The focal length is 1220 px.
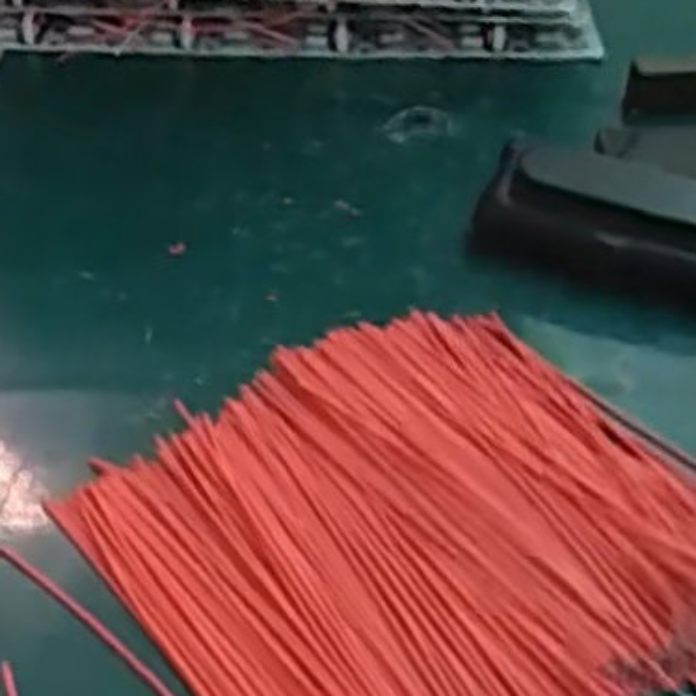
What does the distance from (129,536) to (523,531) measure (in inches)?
4.35

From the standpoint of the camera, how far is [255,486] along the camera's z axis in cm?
34.9

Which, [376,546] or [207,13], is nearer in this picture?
[376,546]

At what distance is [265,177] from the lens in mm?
508

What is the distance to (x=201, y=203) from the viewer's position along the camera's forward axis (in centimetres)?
48.6

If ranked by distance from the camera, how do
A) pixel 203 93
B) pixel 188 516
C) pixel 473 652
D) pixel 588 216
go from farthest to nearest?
1. pixel 203 93
2. pixel 588 216
3. pixel 188 516
4. pixel 473 652

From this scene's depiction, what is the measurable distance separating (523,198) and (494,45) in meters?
0.169

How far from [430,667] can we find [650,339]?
19.1cm

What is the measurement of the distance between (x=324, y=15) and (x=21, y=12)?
146mm

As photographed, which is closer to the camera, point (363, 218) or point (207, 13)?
point (363, 218)

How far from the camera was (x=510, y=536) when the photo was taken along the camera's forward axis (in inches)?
12.94

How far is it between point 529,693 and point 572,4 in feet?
1.275

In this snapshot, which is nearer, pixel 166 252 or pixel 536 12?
pixel 166 252

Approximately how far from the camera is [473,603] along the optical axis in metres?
0.313

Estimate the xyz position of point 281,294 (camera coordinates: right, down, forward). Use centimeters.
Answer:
(-2.4, -1.9, 44.1)

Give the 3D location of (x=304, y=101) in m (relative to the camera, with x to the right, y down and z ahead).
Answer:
(-0.020, -0.114, 0.571)

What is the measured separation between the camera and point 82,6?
592 mm

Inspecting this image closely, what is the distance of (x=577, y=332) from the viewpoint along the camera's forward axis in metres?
0.455

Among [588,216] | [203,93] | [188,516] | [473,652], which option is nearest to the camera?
[473,652]

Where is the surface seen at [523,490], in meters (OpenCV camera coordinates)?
(0.050, 0.040, 0.342)

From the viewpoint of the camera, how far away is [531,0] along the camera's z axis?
586mm

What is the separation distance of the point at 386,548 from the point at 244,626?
4.4 centimetres

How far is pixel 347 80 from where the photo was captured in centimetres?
57.3
